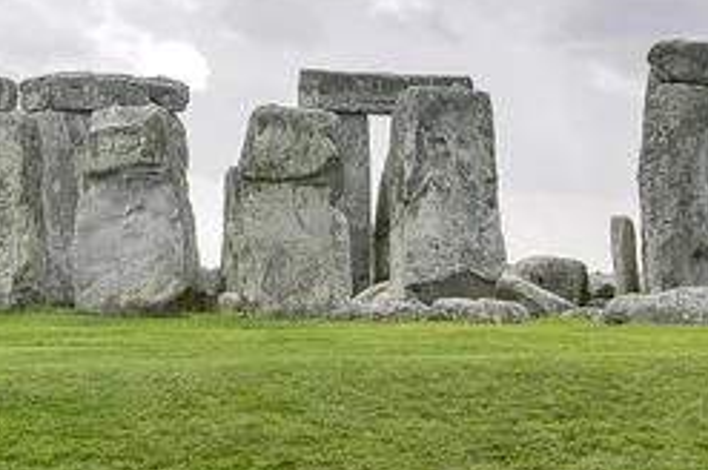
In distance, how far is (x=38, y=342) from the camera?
1059 inches

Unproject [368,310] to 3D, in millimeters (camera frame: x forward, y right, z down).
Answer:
(30559, 189, 992)

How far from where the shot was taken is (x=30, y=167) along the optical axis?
112ft

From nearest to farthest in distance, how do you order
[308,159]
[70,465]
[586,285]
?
[70,465] < [308,159] < [586,285]

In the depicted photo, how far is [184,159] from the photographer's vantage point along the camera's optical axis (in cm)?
3208

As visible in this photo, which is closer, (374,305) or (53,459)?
(53,459)

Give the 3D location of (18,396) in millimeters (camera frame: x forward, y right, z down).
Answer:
(20940, -2989, 1440)

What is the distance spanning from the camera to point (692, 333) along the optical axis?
26690 millimetres

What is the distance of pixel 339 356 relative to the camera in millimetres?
22407

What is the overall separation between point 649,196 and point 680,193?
0.49 m

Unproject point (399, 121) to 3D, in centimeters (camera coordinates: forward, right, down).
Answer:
(3414, 67, -166)

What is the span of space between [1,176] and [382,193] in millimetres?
6284

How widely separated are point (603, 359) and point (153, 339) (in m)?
6.36

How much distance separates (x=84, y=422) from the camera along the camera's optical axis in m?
20.1

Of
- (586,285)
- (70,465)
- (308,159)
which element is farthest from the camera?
(586,285)

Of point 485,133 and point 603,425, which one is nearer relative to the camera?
point 603,425

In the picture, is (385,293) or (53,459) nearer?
(53,459)

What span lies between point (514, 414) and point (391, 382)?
1.43m

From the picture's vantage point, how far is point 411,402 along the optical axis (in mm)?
20073

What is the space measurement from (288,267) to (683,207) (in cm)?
673

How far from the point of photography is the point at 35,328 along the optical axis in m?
28.9

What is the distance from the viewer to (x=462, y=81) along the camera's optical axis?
132 feet

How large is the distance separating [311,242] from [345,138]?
9.43m
